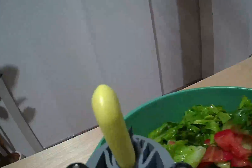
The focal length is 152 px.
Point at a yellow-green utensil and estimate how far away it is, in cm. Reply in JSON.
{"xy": [113, 128], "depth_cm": 7.4}
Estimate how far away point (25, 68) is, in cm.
113.6
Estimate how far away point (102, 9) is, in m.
1.076
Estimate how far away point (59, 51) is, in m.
1.207
